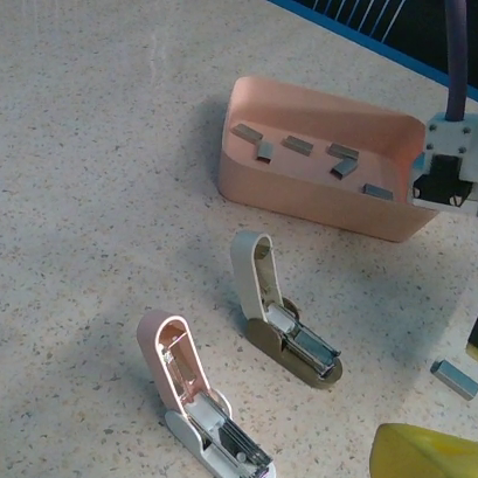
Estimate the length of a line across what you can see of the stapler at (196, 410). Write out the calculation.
True span ≈ 3.3 cm
Opposite edges: (170, 427), (222, 394)
Span in pixels = √((222 − 170)² + (427 − 394)²) = 62 px
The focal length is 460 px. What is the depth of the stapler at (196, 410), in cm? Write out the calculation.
Distance from the camera = focal length × true span / span in pixels = 460 × 3.3 / 62 = 24.5 cm
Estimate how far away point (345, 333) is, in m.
0.313
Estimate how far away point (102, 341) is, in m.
0.282
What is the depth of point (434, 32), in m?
0.580
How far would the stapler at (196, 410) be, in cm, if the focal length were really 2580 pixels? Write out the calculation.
Distance from the camera = focal length × true span / span in pixels = 2580 × 3.3 / 62 = 137.3 cm
